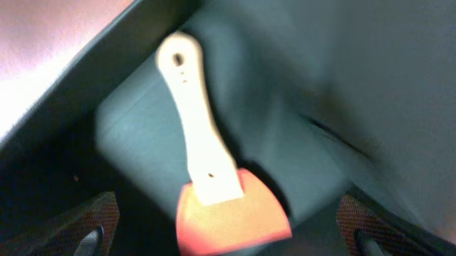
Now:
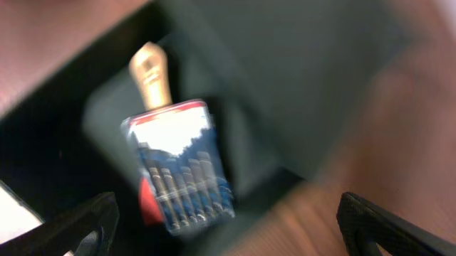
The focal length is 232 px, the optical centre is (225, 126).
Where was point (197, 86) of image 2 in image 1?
[243, 83]
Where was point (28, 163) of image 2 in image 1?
[34, 205]
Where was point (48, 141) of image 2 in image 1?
[58, 163]
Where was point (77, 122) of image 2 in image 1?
[90, 138]
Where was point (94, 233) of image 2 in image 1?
on the gripper
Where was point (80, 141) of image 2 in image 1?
[97, 160]
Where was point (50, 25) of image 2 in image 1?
[35, 7]
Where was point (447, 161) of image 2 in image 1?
out of view
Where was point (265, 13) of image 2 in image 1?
out of view
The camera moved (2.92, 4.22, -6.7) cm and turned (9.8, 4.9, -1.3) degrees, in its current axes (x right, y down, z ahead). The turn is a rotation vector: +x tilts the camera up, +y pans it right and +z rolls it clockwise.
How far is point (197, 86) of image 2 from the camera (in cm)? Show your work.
Same point in image 1: (243, 83)
Lens distortion: small
Corrected for the turn = (243, 83) rotated by (-9.8, -4.9, 1.3) degrees = (223, 123)
Shift in y = 123 - 86 = 37 px
Pixels from centre = 123 - 126 = -3 px
Depth = (focal length · move down - pixels from centre · move ahead) / shift = (232 · 4.22 - (-3) · (-6.7)) / 37 = (979.04 - 20.1) / 37 = 958.94 / 37 = 25.9 cm
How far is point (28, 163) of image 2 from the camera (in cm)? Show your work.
Same point in image 1: (34, 205)
Lens distortion: small
Corrected for the turn = (34, 205) rotated by (-9.8, -4.9, 1.3) degrees = (-22, 256)
Shift in y = 256 - 163 = 93 px
Pixels from centre = 256 - 126 = 130 px
Depth = (focal length · move down - pixels from centre · move ahead) / shift = (232 · 4.22 - 130 · (-6.7)) / 93 = (979.04 - (-871)) / 93 = 1850.04 / 93 = 19.9 cm
